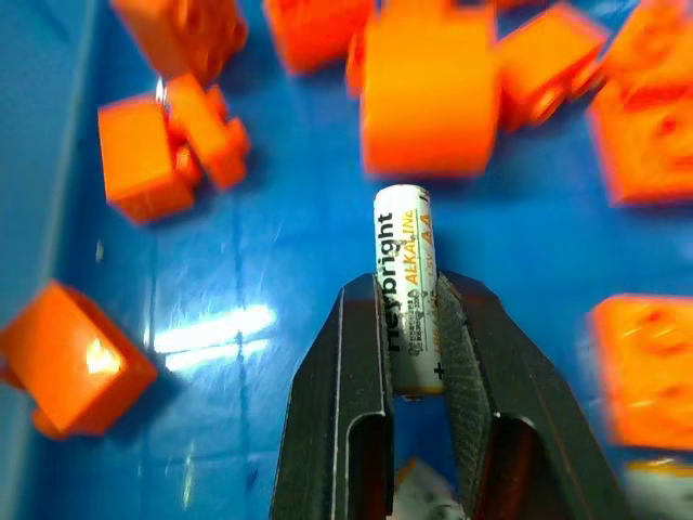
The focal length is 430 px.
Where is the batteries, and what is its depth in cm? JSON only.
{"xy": [403, 226], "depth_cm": 10.0}
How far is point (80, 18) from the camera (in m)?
0.158
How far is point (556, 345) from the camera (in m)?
0.102
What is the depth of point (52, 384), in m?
0.093
